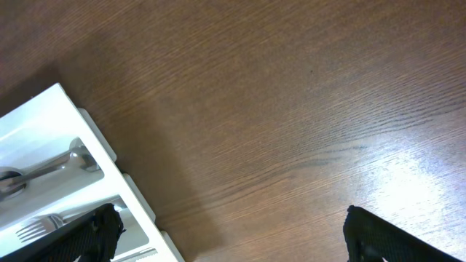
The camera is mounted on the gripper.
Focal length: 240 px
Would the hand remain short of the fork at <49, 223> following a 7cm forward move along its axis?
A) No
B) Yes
B
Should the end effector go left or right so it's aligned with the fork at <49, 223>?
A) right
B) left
B
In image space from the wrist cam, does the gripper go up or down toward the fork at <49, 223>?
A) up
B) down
B
